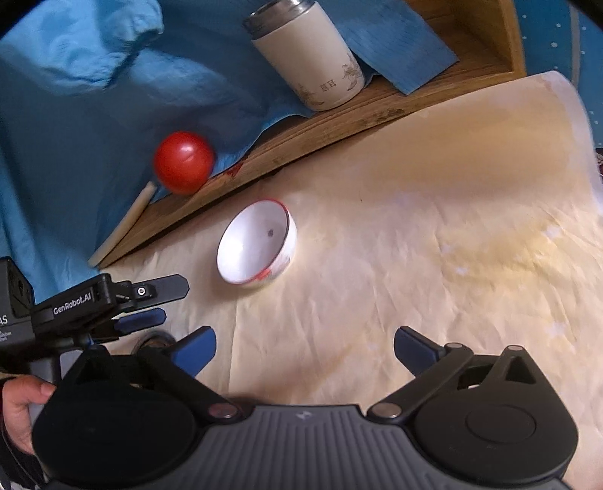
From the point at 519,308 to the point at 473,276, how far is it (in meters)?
0.04

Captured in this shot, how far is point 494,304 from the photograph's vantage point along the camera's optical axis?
0.15 metres

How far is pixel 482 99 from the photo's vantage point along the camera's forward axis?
14.7 centimetres

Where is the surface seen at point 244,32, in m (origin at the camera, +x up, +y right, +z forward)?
(0.220, -0.058, 0.197)

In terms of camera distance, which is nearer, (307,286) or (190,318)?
(307,286)

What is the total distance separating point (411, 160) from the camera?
20.8 centimetres

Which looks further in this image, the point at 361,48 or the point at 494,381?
the point at 361,48

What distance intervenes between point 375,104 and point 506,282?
0.554 ft

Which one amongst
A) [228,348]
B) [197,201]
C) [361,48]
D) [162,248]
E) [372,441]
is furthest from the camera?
[162,248]

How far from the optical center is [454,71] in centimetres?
16.5

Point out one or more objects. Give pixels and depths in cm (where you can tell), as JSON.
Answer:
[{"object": "pale stick", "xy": [123, 226], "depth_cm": 37.8}, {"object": "red ball", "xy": [184, 161], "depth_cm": 25.9}, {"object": "wooden board", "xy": [309, 124], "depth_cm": 23.2}, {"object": "metal lid", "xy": [276, 17]}]

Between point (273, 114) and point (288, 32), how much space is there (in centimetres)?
9.4

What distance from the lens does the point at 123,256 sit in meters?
0.45

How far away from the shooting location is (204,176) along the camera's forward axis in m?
0.28

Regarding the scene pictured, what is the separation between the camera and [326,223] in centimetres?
26.2

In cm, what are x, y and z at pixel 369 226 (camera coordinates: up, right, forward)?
(3.0, 5.6, 23.4)

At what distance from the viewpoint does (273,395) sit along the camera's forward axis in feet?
0.70

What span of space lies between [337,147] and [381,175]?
0.162 ft
